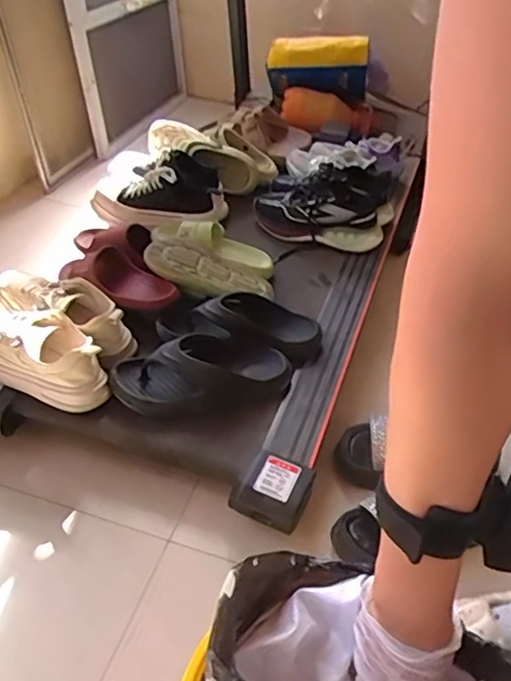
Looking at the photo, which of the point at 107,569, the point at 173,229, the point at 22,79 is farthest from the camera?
the point at 22,79

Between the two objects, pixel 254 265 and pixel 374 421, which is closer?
pixel 374 421

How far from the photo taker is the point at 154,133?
1.431 meters

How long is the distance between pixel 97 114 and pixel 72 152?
6.30 inches

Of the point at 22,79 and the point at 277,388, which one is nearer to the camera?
the point at 277,388

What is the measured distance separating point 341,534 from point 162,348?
0.381 metres

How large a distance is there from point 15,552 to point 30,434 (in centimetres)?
18.8

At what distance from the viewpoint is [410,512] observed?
1.143 ft

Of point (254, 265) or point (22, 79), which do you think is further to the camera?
point (22, 79)

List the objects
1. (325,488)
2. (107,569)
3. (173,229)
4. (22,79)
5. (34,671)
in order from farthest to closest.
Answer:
(22,79) → (173,229) → (325,488) → (107,569) → (34,671)

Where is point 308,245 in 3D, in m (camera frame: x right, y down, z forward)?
(0.116, -0.204, 1.284)

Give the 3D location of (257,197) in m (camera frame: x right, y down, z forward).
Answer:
(0.005, -0.333, 1.392)

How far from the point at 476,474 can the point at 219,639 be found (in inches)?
8.52

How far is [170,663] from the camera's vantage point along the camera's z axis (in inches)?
27.87

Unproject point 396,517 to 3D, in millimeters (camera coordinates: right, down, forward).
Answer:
(87, 110, 357)

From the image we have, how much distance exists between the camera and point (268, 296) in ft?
3.642

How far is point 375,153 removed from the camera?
1.456 meters

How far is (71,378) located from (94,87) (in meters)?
1.238

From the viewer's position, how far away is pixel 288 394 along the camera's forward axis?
0.938 meters

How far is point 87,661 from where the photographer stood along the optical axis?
716 mm

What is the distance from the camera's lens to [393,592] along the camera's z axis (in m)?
0.379

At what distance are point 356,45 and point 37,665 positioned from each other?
1662 millimetres

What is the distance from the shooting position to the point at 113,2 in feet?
5.974
